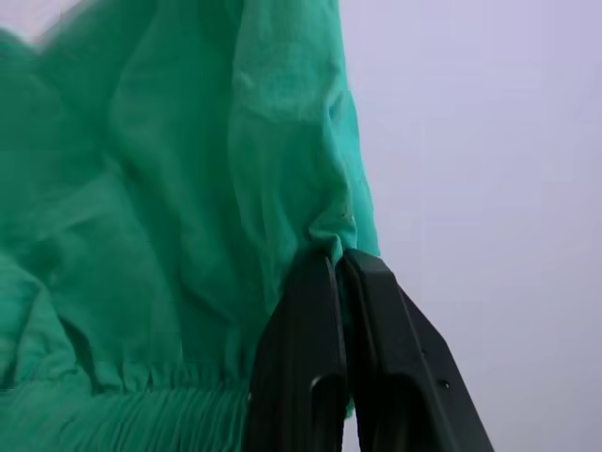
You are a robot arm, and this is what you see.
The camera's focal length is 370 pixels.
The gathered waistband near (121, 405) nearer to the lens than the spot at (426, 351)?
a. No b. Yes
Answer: a.
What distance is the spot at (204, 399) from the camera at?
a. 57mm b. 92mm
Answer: b.
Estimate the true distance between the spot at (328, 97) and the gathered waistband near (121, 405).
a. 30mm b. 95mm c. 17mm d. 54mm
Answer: b.
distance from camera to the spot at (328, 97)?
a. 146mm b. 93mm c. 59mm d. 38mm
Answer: b.
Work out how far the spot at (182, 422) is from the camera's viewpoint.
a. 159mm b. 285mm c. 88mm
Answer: c.
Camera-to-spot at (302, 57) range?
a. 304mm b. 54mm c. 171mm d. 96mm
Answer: d.
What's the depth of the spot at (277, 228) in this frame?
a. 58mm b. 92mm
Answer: b.
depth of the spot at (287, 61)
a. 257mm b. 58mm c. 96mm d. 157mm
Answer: c.
